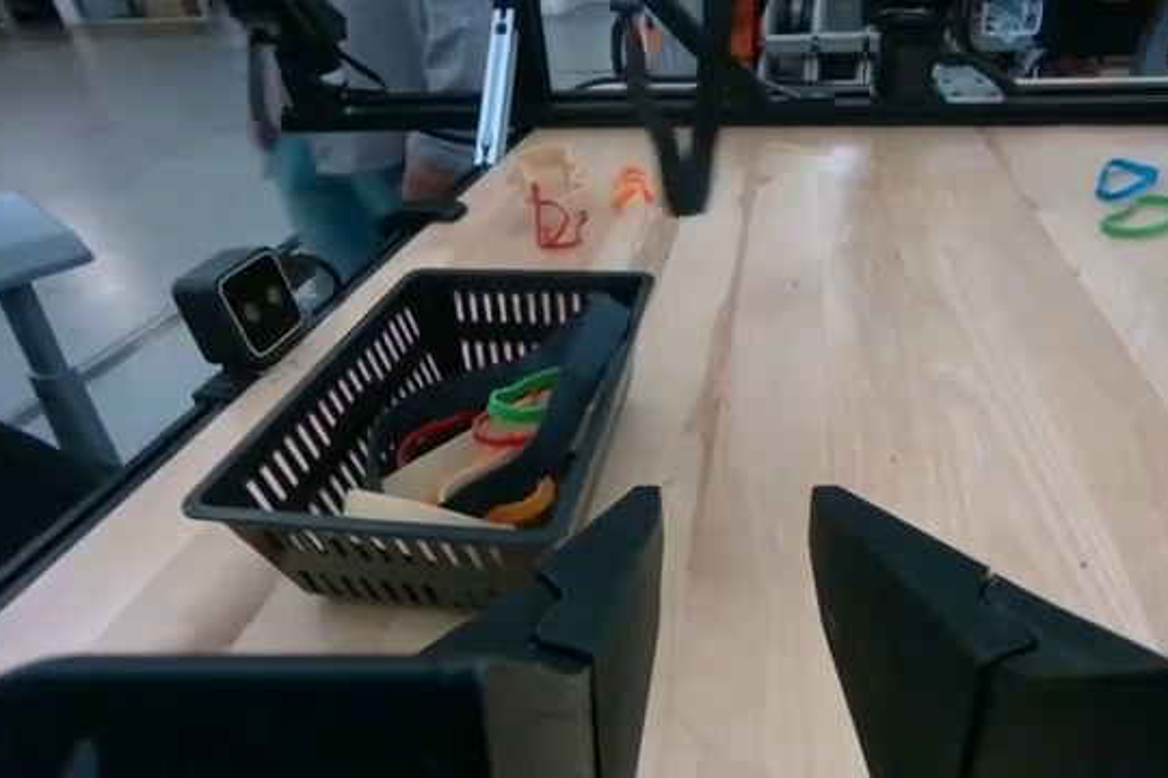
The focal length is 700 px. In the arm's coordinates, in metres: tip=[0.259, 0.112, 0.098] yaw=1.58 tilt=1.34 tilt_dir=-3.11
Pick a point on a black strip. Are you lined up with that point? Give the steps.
Black strip: at (587, 357)
Spot straight below the gripper: below the picture
Gap right in the picture ~ -0.043 m
Gap up in the picture ~ 0.130 m
Picture right, in the arm's axes = (cos(yaw), sin(yaw)) = (cos(1.58), sin(1.58)) = (-0.009, 1.000)
Picture up, in the arm's axes = (-sin(yaw), cos(yaw)) = (-1.000, -0.009)
Move = gap right * picture right + gap up * picture up = -0.043 * (-0.009, 1.000) + 0.130 * (-1.000, -0.009) = (-0.130, -0.044) m
Target = tip + move = (0.259, 0.112) + (-0.130, -0.044) = (0.129, 0.068) m
Length of the move = sqrt((-0.130)**2 + (-0.044)**2) = 0.137 m
Lined up (within 0.02 m)? 0.137 >= 0.02, so no
